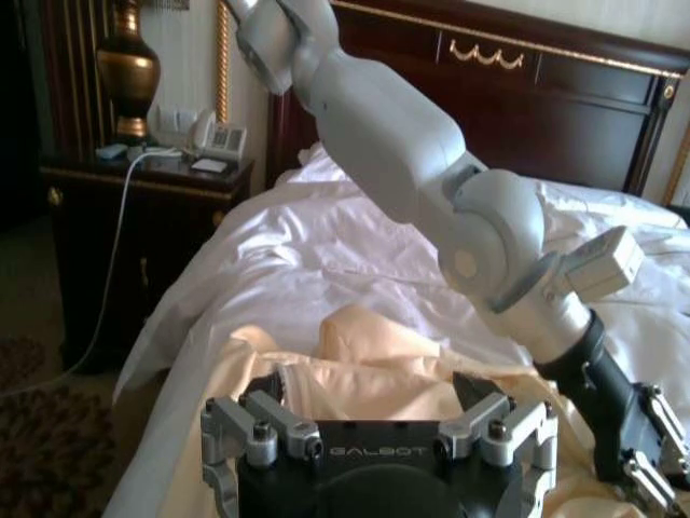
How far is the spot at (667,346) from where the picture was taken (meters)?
The spot at (667,346) sits about 0.606 m away.
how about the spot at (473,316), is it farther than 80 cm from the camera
no
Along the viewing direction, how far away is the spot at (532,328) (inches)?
It's about 12.9 in away.
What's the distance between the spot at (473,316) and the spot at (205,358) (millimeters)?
Estimated: 456 mm.
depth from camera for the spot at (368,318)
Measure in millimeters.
442 mm from the camera.
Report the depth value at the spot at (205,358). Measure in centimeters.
The camera is 45.4 cm from the spot at (205,358).
